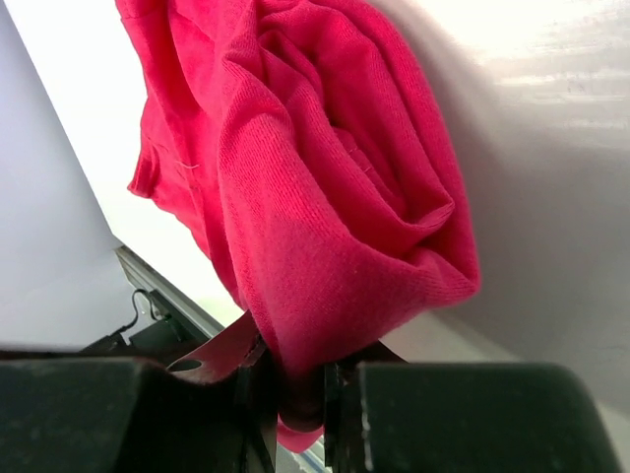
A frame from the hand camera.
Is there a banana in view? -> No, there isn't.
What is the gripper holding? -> The gripper is holding a piece of bunched-up fabric.
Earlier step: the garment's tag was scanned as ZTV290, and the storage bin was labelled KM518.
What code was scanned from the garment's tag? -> ZTV290
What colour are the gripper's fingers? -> The gripper's fingers are black.
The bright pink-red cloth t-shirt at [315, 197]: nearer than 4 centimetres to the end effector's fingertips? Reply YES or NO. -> NO.
